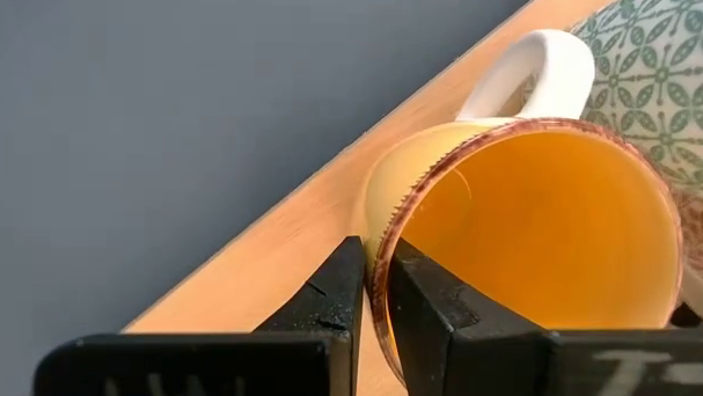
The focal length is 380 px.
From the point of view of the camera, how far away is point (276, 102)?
0.742ft

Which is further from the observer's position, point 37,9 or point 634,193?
point 37,9

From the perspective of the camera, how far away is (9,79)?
0.677 ft

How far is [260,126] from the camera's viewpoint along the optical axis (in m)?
0.227

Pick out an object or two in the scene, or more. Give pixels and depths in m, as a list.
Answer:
- green-patterned mug (660, 80): 0.111 m
- orange mug (533, 253): 0.131 m
- wooden tray (266, 275): 0.200 m

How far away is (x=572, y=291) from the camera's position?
0.118 meters

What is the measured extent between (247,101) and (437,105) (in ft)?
0.362

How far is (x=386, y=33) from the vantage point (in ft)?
0.748

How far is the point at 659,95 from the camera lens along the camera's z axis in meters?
0.112

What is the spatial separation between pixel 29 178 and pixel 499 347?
0.883 ft

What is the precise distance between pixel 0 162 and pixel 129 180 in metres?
0.071

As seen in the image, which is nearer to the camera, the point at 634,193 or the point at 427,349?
the point at 427,349

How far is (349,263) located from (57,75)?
22.3 cm

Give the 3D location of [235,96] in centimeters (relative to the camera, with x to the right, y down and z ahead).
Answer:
(-6.9, -6.0, 22.3)

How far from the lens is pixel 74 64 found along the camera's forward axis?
0.209m

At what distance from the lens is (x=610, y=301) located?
0.109 m

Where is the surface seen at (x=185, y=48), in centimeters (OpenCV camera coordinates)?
(-9.6, -8.7, 21.5)

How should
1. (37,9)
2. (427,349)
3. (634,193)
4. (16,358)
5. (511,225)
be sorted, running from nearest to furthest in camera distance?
(427,349), (634,193), (511,225), (37,9), (16,358)
